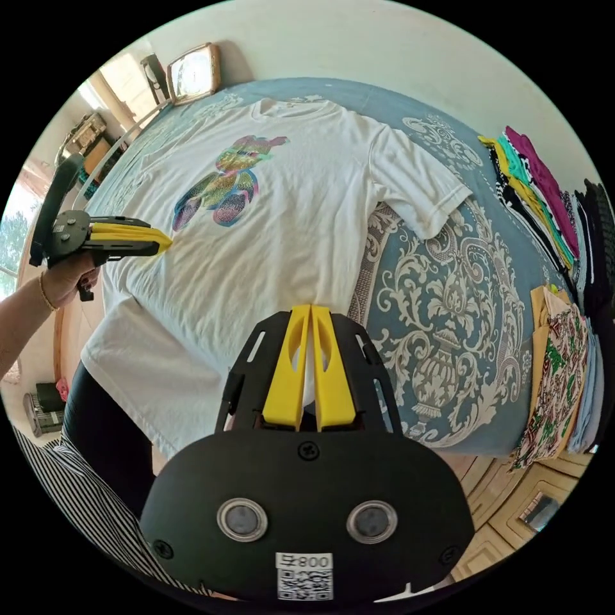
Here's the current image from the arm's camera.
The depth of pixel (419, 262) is 20.9 cm.
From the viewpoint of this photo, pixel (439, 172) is 22.2 cm away.
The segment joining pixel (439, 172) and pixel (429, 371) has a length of 35.4 cm.
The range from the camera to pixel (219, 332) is 20.2 cm.
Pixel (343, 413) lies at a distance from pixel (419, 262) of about 22.7 cm.
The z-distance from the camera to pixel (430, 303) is 19.9 cm.
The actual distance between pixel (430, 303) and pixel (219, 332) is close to 26.8 cm.
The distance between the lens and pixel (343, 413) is 6.0 cm.
